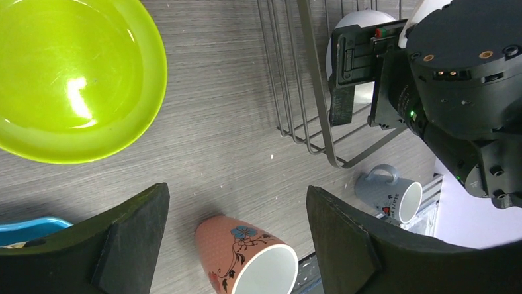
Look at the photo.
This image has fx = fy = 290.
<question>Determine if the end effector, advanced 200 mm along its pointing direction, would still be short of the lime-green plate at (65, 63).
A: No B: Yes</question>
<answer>A</answer>
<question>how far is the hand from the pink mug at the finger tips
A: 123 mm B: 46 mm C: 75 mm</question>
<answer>A</answer>
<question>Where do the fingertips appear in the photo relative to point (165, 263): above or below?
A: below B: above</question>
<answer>B</answer>
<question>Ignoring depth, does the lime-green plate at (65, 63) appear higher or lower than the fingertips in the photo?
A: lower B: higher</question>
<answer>B</answer>
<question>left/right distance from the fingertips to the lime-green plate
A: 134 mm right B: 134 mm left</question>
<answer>B</answer>
